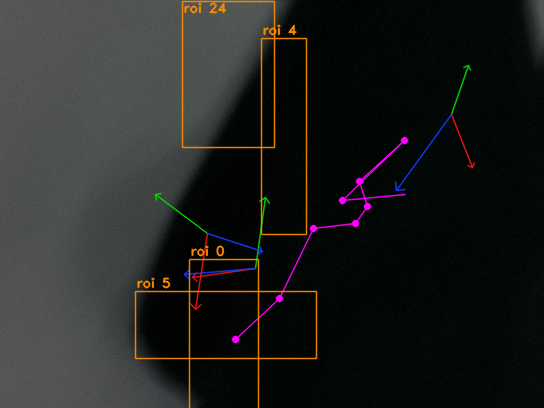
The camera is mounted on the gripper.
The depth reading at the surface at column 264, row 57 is 211 millimetres.
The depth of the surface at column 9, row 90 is 152 millimetres.
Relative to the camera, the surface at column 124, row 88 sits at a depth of 175 millimetres.
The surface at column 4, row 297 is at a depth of 154 millimetres.
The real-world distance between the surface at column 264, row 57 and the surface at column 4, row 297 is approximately 96 millimetres.
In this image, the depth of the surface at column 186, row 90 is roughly 190 millimetres.
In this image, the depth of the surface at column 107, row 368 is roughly 177 millimetres.
